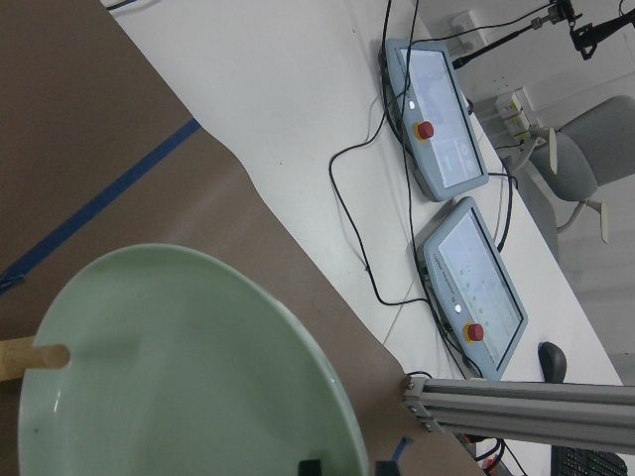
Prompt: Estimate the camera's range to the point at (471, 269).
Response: roughly 84.0 centimetres

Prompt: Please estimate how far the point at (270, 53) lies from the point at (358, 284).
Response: roughly 34.9 centimetres

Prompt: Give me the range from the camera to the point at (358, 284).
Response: roughly 67.5 centimetres

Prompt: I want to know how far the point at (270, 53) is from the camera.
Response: roughly 63.8 centimetres

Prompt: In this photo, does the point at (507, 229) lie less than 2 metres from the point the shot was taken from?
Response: yes

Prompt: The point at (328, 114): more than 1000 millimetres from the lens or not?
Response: no

